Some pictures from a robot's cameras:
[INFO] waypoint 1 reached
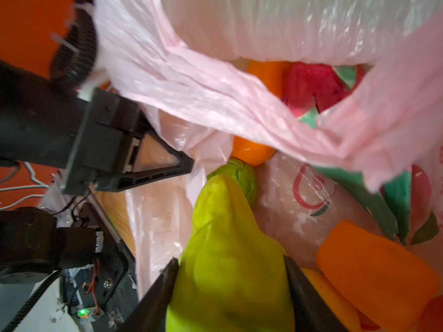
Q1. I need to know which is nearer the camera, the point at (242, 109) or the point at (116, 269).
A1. the point at (242, 109)

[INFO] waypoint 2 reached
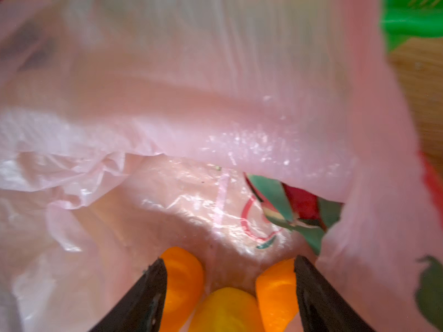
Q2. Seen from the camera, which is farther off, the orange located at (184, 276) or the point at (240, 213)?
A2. the point at (240, 213)

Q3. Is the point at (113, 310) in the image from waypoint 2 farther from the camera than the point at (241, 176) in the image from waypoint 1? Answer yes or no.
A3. no

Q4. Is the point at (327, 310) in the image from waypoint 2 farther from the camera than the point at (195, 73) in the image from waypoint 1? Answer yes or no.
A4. no

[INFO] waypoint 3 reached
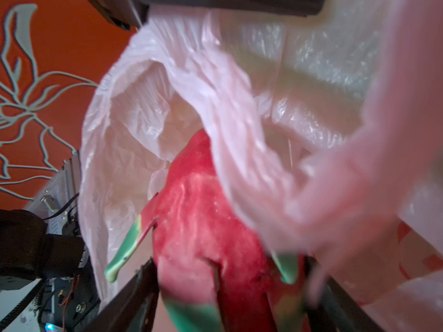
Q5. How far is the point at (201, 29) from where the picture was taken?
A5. approximately 6.4 cm

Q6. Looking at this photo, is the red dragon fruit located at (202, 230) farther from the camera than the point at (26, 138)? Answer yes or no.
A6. no

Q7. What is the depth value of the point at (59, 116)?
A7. approximately 48.9 cm

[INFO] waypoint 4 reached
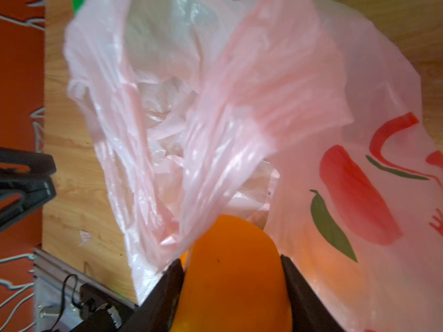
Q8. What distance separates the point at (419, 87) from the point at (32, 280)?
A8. approximately 83.1 cm

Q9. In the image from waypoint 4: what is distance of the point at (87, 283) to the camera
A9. approximately 40.9 cm

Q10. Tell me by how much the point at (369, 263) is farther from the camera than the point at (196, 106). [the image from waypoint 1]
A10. approximately 2.7 cm

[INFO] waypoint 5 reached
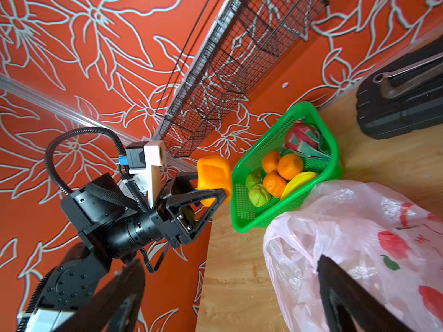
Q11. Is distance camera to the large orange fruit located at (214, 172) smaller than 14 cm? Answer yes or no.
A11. no

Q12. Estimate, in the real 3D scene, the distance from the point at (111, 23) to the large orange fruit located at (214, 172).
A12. approximately 52.2 cm

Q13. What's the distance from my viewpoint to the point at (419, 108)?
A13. approximately 30.0 cm

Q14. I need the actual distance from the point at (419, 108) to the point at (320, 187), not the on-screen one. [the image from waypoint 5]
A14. approximately 20.6 cm

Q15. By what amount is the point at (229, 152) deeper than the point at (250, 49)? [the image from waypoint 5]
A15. approximately 37.6 cm

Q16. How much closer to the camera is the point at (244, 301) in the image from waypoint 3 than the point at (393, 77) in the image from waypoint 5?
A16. 27.4 cm

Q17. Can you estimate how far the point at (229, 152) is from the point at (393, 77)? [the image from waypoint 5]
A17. approximately 62.1 cm

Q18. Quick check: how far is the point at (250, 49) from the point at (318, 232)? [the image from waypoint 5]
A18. approximately 46.1 cm

